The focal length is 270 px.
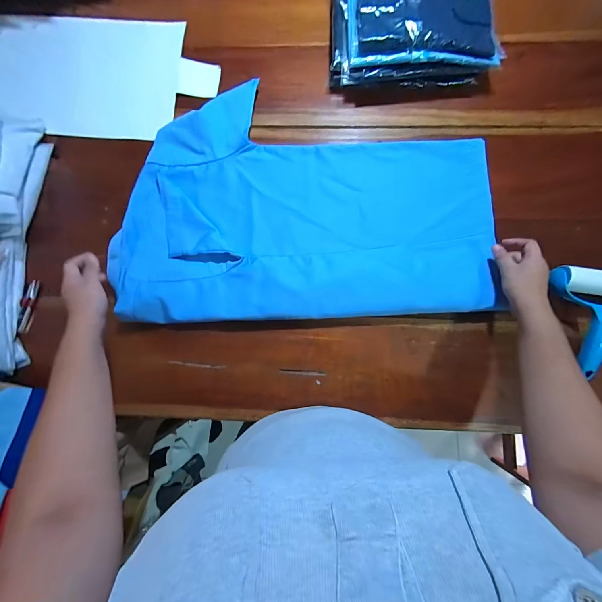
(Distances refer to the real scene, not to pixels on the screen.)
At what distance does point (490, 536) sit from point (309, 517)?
105 millimetres

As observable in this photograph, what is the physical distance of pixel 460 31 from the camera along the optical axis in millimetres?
489

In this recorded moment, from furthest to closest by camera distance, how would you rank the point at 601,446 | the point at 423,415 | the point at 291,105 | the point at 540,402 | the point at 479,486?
the point at 291,105
the point at 423,415
the point at 540,402
the point at 601,446
the point at 479,486

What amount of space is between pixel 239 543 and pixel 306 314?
35.6 cm

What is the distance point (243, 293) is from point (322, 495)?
359 millimetres

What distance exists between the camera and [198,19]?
1.984 feet

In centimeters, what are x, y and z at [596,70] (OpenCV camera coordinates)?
(60.6, -47.3, 55.7)

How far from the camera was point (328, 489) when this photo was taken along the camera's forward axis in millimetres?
187

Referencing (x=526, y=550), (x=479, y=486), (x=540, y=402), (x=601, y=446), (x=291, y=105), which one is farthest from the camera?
(x=291, y=105)

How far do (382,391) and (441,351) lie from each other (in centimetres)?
12.8

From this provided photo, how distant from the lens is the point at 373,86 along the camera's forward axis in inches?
20.73

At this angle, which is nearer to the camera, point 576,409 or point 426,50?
point 576,409

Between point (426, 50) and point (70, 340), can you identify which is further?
point (426, 50)

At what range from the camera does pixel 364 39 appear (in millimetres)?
486

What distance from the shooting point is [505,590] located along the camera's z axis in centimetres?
13.6

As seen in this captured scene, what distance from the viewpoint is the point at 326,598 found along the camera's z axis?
0.452 ft

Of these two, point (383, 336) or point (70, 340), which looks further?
point (383, 336)

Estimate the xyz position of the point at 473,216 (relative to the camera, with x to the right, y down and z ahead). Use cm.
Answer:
(31.6, -15.5, 49.8)

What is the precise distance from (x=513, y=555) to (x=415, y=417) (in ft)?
1.108

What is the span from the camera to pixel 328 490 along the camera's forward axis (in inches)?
7.35

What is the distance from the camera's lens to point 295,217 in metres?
0.525

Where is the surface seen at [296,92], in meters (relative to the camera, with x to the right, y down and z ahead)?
(-0.009, -0.436, 0.567)

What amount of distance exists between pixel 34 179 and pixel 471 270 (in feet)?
2.801
